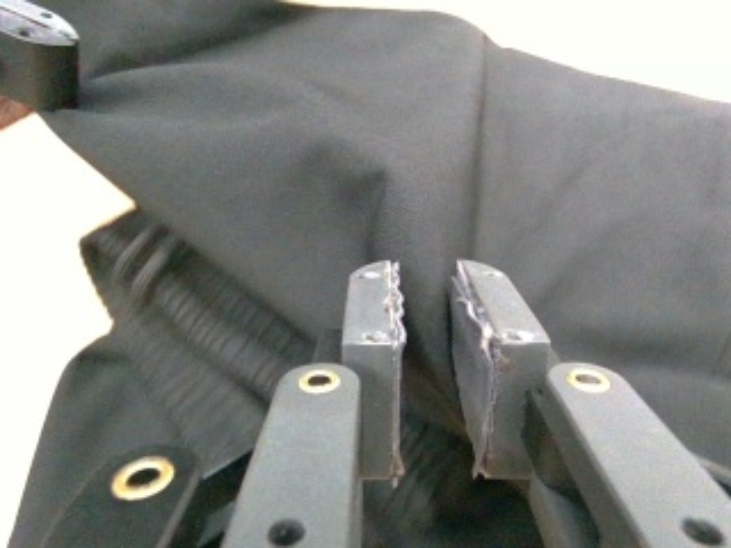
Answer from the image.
Question: Checking: how far is the garment located at 608,195 from my camera right now?
Answer: Looks like 0.192 metres.

Question: Let me check the distance from pixel 1,393 to the garment located at 608,195.
Answer: I get 0.261 metres.

Question: Where along the depth axis is pixel 474,361, counting from the camera?
Answer: 0.085 metres or so.

Question: So which is further, pixel 496,323 or pixel 158,243?
Answer: Pixel 158,243 is farther.

Question: Need depth of pixel 469,154 from the camera.
Answer: It's roughly 0.191 metres from the lens.

Question: From this vantage point, how far off is pixel 613,122?
Answer: Approximately 0.212 metres.

